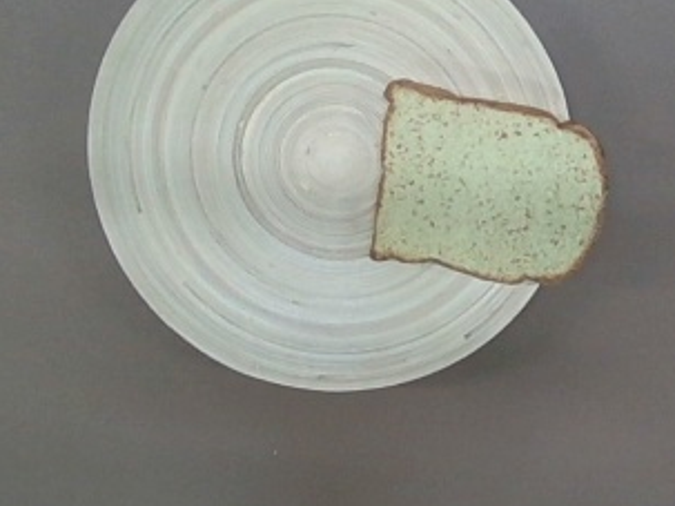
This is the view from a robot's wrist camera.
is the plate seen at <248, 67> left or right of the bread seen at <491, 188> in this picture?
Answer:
Left.
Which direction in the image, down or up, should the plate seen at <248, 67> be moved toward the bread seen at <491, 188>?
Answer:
Down.
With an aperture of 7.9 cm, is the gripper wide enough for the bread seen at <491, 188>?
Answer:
Nope.
